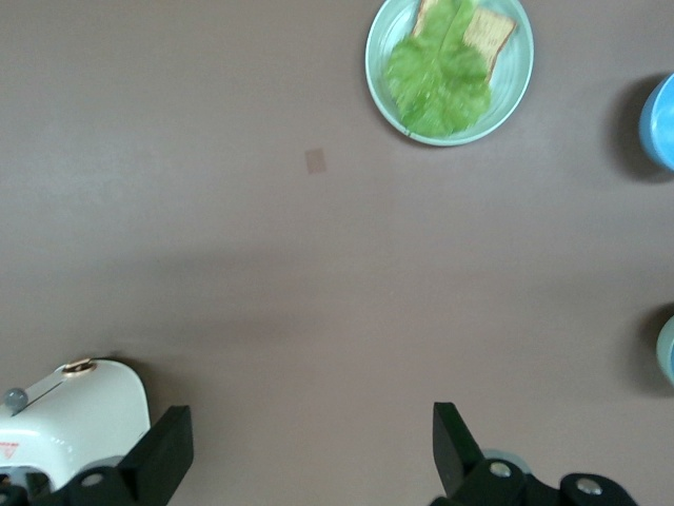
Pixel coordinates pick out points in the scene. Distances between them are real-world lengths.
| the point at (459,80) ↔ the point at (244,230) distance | 324mm |
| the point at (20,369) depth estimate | 584mm |
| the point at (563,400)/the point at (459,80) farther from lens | the point at (563,400) |
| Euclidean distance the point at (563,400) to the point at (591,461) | 106mm |
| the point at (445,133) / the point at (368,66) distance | 122mm |
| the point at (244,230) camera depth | 542mm |
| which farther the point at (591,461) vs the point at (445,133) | the point at (591,461) |
